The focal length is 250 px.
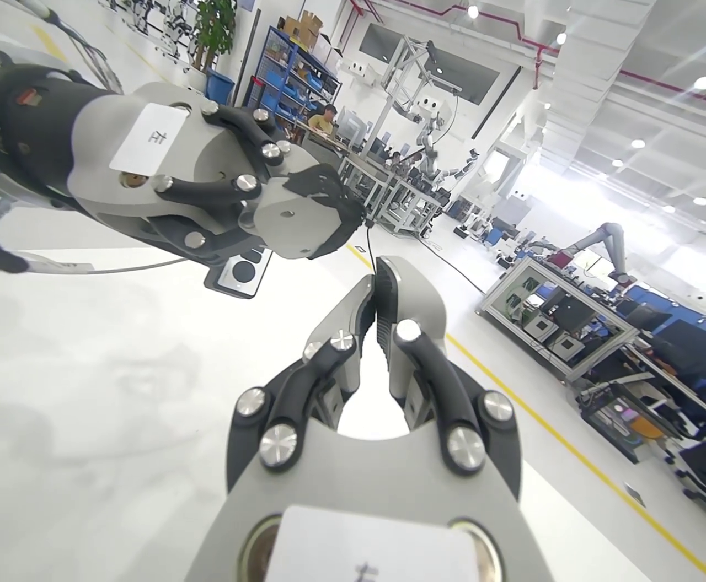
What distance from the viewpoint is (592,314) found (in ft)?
8.96

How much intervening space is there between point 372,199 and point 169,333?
4.20 meters

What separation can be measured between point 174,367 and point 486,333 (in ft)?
9.94

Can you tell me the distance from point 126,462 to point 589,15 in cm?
490.7

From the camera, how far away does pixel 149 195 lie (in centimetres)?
10.4

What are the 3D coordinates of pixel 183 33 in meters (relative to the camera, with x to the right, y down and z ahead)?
(-3.089, -3.875, 3.978)

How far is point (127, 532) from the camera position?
0.607 ft

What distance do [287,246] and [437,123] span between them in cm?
433.8

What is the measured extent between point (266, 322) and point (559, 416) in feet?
9.11

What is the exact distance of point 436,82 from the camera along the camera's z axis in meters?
4.42

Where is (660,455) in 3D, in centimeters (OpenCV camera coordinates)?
(292.9, 187.6, 248.6)

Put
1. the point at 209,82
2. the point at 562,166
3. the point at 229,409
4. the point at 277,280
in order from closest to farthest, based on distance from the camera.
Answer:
the point at 229,409
the point at 277,280
the point at 209,82
the point at 562,166

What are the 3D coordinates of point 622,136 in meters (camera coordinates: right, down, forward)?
(4.546, -2.491, 4.496)

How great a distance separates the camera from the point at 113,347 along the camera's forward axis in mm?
276

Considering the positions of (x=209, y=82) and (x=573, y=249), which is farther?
(x=209, y=82)

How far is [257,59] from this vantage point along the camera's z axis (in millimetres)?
3904

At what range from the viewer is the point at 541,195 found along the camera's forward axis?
19.275ft

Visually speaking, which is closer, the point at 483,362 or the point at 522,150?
the point at 483,362

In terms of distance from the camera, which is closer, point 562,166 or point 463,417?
point 463,417

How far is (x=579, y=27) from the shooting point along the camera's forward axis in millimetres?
3008

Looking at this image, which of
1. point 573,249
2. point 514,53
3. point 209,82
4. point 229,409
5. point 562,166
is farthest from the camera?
point 562,166

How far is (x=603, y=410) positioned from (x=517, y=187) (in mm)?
5159

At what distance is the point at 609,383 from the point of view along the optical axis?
234.7 centimetres
